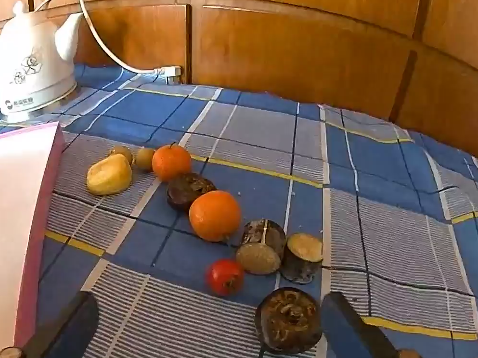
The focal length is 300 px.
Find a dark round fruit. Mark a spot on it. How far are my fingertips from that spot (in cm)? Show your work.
Where the fingertips would meet: at (211, 290), depth ≈ 12.9 cm
Dark round fruit: at (189, 186), depth ≈ 26.1 cm
Ahead = object depth − fingertip depth = 26.1 − 12.9 = 13.2 cm
Right of the fingertips ≈ -1.9 cm
Down from the fingertips ≈ -5.6 cm
Distance = √(ahead² + right² + down²) = √(13.2² + (-1.9)² + (-5.6)²) = 14.5 cm
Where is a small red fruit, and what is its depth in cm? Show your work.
Pixel: (224, 275)
Opposite edges: (206, 277), (243, 277)
Span in the image = 243 − 206 = 37 px
Physical span ≈ 2.6 cm
Distance = focal length × physical span ÷ span in the image = 300 × 2.6 ÷ 37 = 21.1 cm
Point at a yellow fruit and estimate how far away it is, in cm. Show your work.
Pixel: (109, 175)
Opposite edges: (86, 187), (129, 166)
Span in the image = √((129 − 86)² + (187 − 166)²) = 48 px
Physical span ≈ 4.6 cm
Distance = focal length × physical span ÷ span in the image = 300 × 4.6 ÷ 48 = 28.8 cm
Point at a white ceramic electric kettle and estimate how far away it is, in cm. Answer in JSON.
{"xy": [31, 56], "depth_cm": 34.2}
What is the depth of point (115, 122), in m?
0.375
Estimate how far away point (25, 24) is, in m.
0.327
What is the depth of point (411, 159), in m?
0.350
